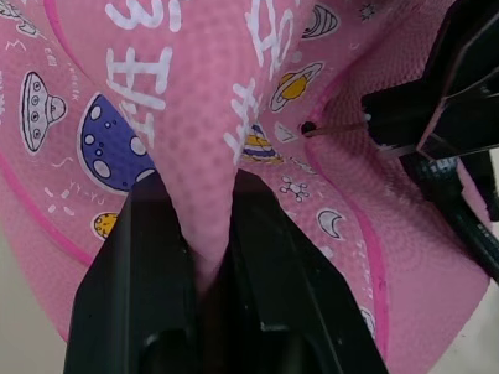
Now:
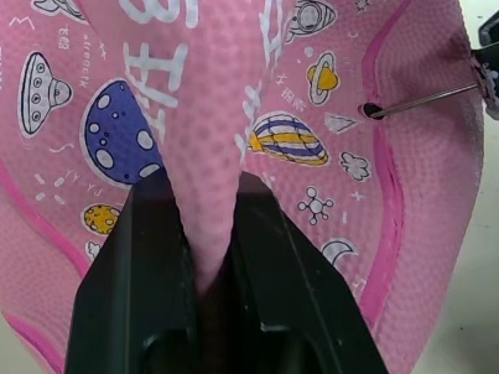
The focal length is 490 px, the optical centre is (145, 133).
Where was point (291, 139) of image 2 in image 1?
moved
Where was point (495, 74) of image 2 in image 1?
moved
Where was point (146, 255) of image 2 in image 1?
on the gripper
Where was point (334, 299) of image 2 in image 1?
on the gripper
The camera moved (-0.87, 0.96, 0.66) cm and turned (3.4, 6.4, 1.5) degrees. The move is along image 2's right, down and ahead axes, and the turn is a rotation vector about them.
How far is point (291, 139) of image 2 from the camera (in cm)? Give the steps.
Match in image 1: it moved, so can't triangulate
Depth ≈ 12.5 cm
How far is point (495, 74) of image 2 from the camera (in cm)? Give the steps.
Match in image 1: it moved, so can't triangulate
Depth ≈ 12.2 cm
